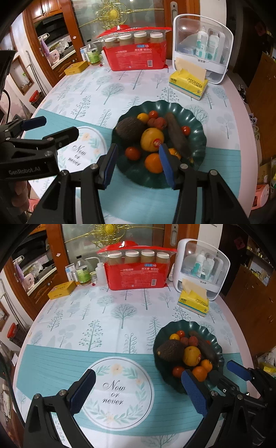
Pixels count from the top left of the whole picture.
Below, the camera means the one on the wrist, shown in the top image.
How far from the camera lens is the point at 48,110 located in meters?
0.410

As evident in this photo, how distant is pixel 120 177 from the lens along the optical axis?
0.725 ft

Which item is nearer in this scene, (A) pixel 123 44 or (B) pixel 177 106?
(B) pixel 177 106

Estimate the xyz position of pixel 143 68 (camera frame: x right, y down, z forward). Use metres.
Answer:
(0.024, -0.242, 0.473)

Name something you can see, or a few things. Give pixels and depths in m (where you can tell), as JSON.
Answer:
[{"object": "avocado", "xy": [129, 128], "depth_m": 0.230}, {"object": "dark green scalloped plate", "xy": [198, 120]}, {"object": "long dark brown fruit", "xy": [176, 133], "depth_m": 0.216}, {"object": "white storage box", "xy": [202, 46], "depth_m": 0.305}, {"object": "yellow tissue pack", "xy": [188, 84], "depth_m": 0.317}, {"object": "sticker", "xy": [157, 143]}]

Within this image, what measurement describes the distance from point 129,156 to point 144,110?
0.471 ft

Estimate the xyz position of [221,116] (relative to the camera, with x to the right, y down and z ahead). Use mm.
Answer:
(286, -7, 278)

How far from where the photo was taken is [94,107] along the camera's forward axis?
36.5 cm

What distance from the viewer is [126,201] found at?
0.598ft

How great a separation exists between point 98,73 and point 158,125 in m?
0.475

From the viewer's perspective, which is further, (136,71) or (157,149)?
(136,71)

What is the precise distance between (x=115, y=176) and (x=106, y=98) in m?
0.279

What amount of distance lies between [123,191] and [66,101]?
1.510ft

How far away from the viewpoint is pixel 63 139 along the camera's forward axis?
9.0 centimetres

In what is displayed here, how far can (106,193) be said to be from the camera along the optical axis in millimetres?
196

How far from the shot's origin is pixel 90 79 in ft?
1.640

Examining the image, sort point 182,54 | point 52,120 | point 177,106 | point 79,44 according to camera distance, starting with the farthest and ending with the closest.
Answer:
point 79,44 > point 52,120 > point 182,54 > point 177,106

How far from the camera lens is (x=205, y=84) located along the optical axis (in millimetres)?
305
